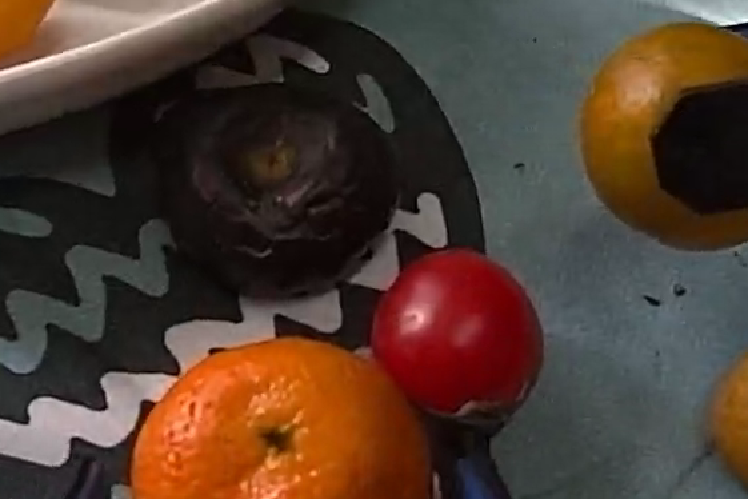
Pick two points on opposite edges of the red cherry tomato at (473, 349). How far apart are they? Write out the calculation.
Actual size ≈ 2.9 cm
Opposite edges: (398, 274), (523, 399)
Apparent size = √((523 - 398)² + (399 - 274)²) = 177 px
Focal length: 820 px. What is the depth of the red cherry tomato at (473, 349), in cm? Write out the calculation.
Depth = focal length × actual size / apparent size = 820 × 2.9 / 177 = 13.4 cm
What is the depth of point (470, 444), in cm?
12.9
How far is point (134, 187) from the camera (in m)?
0.175
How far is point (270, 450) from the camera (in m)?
0.107
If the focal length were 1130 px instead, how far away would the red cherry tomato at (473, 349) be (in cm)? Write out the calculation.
Depth = focal length × actual size / apparent size = 1130 × 2.9 / 177 = 18.5 cm
